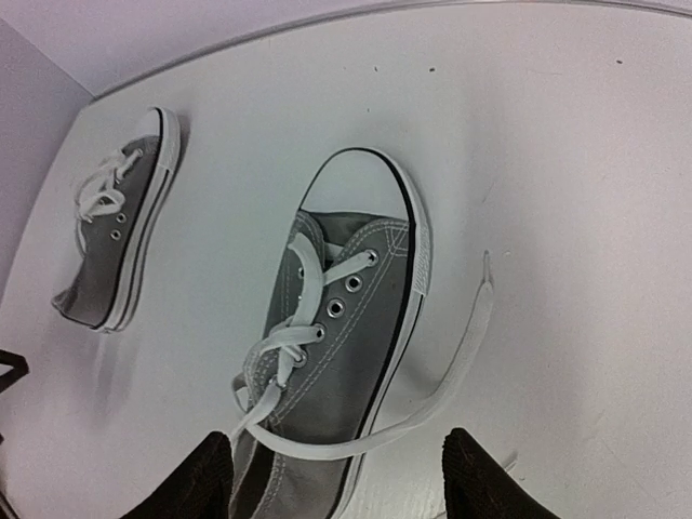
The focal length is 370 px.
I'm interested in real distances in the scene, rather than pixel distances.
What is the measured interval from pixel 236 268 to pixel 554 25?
1.191 feet

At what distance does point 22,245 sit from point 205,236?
19.21 inches

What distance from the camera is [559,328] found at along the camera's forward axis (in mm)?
188

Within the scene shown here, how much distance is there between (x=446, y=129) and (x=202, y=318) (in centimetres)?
24.0

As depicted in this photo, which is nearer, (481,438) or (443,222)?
(481,438)

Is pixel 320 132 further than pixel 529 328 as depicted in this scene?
Yes

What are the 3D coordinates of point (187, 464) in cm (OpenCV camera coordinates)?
(-3.5, 4.8, 7.3)

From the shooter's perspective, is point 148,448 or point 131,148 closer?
point 148,448

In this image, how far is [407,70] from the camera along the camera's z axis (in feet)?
0.978

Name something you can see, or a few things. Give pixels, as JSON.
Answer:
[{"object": "loose lace", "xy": [473, 330]}]

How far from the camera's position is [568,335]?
185mm

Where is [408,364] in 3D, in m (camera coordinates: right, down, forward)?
(0.042, 0.063, 0.215)

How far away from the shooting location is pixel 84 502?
0.872 ft

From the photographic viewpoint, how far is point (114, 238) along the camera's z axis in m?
0.297

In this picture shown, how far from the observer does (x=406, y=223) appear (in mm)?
210

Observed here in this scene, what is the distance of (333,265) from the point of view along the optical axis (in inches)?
7.87

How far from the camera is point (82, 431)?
0.969 ft
